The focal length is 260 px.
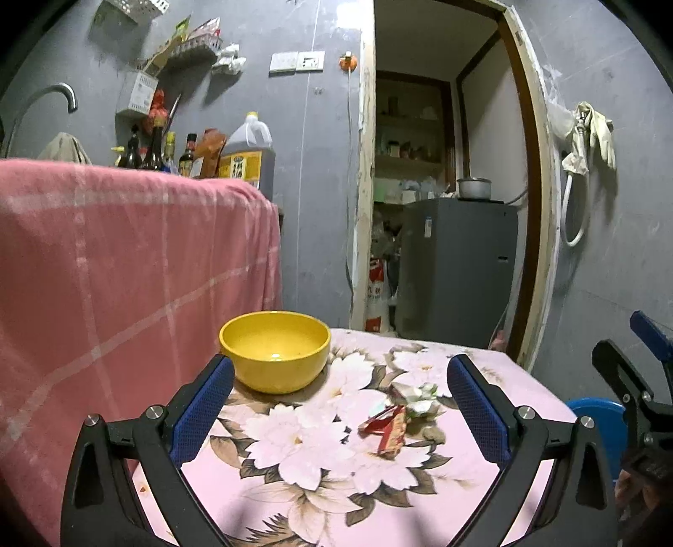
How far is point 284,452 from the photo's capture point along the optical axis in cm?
18.9

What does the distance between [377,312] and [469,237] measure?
0.807m

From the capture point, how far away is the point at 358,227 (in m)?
0.703

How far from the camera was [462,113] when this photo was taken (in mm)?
1518

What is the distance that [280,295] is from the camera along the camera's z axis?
0.619m

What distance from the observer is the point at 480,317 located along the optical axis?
1.132 metres

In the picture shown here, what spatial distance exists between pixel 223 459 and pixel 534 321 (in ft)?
3.433

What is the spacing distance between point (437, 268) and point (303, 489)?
106.2cm

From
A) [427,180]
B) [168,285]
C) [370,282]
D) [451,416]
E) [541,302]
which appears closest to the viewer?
[168,285]

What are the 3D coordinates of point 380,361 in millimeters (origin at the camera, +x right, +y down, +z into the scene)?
(56, 102, 324)

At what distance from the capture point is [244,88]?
1.963 feet

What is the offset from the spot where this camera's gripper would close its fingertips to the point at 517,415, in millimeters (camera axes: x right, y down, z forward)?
(56, 6, -72)

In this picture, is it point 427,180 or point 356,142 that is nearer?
point 356,142

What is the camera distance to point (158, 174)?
0.599 feet

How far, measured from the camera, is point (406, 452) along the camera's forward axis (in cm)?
19.9

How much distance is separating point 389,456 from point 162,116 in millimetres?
1018

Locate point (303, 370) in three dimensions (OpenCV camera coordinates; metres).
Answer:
(-0.037, 0.091, 0.260)

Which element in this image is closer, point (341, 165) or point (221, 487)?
point (221, 487)

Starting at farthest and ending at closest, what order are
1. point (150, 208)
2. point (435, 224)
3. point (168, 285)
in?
1. point (435, 224)
2. point (168, 285)
3. point (150, 208)

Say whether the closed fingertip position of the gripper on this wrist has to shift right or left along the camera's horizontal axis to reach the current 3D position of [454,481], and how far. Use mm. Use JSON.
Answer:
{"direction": "right", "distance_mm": 97}

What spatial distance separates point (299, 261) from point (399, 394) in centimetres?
52.7

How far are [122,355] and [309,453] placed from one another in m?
0.180

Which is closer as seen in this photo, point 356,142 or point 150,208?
point 150,208

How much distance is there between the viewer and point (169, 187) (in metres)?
0.191

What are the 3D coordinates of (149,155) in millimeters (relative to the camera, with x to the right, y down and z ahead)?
(-480, -327, 467)

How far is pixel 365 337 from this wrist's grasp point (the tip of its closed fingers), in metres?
0.274

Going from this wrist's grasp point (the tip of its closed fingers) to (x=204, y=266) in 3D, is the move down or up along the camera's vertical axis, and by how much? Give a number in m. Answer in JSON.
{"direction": "up", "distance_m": 0.056}
